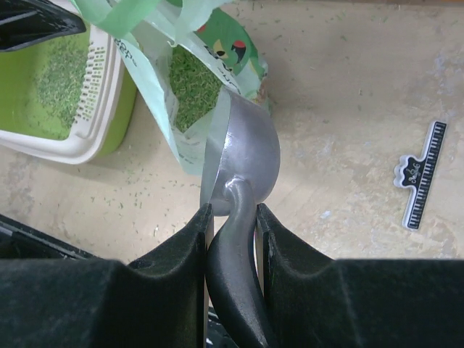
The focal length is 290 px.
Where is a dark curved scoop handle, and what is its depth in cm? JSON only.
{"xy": [234, 289], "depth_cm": 9.1}
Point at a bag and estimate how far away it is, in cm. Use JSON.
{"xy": [189, 27], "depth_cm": 24.6}
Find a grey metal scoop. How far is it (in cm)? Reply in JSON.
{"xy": [242, 154], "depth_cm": 15.7}
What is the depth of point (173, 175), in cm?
51.4
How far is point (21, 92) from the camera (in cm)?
63.4
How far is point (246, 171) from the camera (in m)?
0.157
